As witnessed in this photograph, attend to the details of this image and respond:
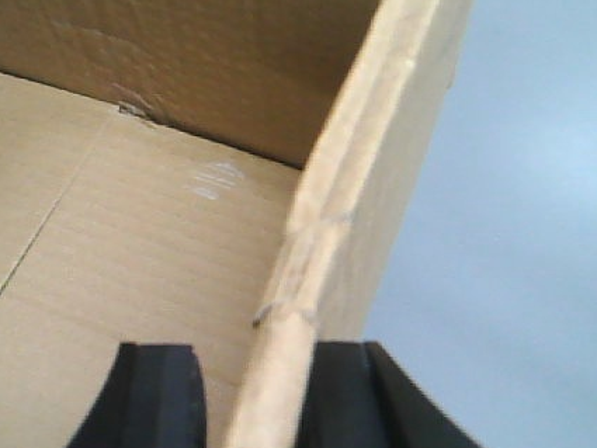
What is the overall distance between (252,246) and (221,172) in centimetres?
5.0

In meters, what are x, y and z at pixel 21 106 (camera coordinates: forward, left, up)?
(0.361, 0.149, 0.064)

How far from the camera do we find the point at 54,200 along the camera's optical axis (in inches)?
13.06

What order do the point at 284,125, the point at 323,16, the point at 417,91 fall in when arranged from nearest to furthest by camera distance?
the point at 417,91, the point at 323,16, the point at 284,125

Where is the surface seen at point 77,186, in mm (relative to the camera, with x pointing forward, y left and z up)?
(337, 110, 19)

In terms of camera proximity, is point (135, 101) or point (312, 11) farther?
point (135, 101)

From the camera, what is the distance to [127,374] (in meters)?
0.094

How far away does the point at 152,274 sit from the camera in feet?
1.017

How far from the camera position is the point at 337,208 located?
0.099 meters

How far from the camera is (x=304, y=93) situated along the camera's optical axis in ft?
0.958

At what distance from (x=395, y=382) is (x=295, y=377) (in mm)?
13

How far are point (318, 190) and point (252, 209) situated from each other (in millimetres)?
226

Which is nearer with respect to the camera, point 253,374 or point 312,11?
point 253,374

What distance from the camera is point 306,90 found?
289 mm

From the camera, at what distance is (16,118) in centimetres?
35.7

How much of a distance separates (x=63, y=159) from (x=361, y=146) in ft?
0.899

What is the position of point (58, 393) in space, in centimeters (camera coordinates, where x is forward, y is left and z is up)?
(28.1, 9.9, -7.0)

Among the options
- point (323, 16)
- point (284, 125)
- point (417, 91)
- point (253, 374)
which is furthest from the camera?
point (284, 125)

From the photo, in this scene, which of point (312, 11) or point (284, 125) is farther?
point (284, 125)

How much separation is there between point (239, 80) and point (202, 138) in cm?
5.8

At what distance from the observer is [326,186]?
0.330 feet

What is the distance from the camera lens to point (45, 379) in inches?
11.21
